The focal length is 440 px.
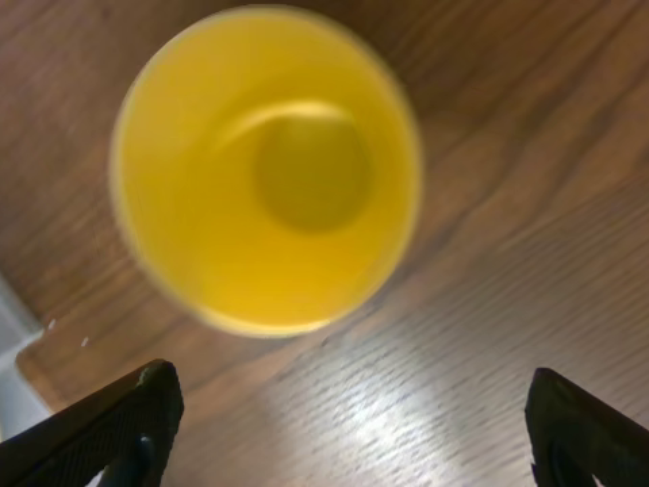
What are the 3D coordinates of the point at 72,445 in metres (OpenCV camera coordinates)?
(-0.035, 0.029, 0.063)

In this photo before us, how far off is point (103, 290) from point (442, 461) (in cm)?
17.9

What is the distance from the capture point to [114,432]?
0.074 metres

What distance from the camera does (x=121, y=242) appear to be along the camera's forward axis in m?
0.204

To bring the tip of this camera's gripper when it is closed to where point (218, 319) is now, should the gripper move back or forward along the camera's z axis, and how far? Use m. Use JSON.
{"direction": "forward", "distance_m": 0.020}

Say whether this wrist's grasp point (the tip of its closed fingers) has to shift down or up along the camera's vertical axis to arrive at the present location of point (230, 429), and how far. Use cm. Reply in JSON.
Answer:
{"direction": "down", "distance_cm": 5.6}

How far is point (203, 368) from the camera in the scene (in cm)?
21.1

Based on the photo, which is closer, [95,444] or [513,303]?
[95,444]

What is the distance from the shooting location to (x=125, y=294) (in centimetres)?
20.9

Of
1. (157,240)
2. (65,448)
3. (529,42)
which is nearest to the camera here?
(65,448)

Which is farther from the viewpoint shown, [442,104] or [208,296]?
[442,104]

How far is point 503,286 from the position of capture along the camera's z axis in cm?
18.5

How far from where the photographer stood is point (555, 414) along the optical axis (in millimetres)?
80

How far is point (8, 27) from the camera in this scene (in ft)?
0.633

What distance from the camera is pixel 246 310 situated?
4.76 inches

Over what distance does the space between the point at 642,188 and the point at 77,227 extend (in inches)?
9.67

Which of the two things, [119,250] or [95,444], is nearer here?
[95,444]

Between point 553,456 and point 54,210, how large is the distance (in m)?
0.215

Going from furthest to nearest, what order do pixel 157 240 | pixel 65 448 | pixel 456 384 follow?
pixel 456 384 > pixel 157 240 > pixel 65 448

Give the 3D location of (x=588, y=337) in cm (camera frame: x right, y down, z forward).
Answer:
(11.5, 4.1, 18.5)

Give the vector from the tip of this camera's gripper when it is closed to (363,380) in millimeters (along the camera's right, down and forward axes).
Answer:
(13, 29, 107)

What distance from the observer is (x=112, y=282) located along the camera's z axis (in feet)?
0.684

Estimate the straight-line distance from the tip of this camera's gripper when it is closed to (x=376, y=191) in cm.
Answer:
10.4

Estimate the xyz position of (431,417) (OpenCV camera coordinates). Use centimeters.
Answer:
(5.0, 8.1, 20.1)

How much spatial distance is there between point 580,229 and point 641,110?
5.2cm

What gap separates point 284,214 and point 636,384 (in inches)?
6.77

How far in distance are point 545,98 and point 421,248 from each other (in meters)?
0.078
